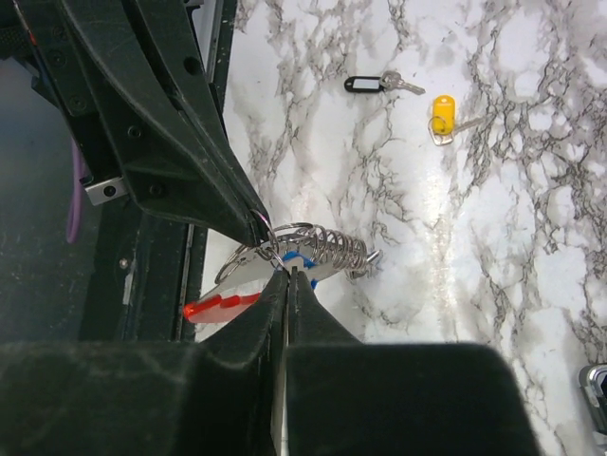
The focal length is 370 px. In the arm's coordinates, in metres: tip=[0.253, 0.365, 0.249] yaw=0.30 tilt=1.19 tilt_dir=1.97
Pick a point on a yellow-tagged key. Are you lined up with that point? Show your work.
Yellow-tagged key: at (443, 106)
Spot straight below the gripper: (356, 320)
Gap right in the image: about 0.106 m
Gap up in the image: about 0.218 m
Image right, in the arm's axes = (cos(yaw), sin(yaw)) = (cos(0.30), sin(0.30)) = (0.955, 0.296)
Image up, in the arm's axes = (-sin(yaw), cos(yaw)) = (-0.296, 0.955)
Move = gap right * image right + gap up * image up = 0.106 * (0.955, 0.296) + 0.218 * (-0.296, 0.955) = (0.037, 0.240) m
Goal = tip + move = (0.253, 0.365) + (0.037, 0.240) = (0.290, 0.605) m
Distance to move = sqrt(0.037^2 + 0.240^2) = 0.243 m
Lined up (within 0.02 m)? 0.243 >= 0.02, so no
